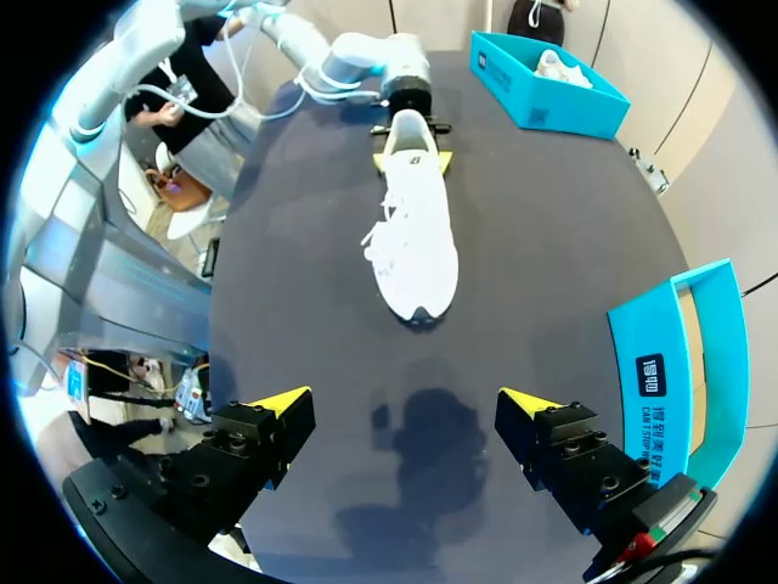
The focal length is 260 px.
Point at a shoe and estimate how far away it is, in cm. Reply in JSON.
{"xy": [409, 246], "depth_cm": 27.6}
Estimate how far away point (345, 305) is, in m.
0.340
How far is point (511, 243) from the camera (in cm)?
34.3
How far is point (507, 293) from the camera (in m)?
0.323
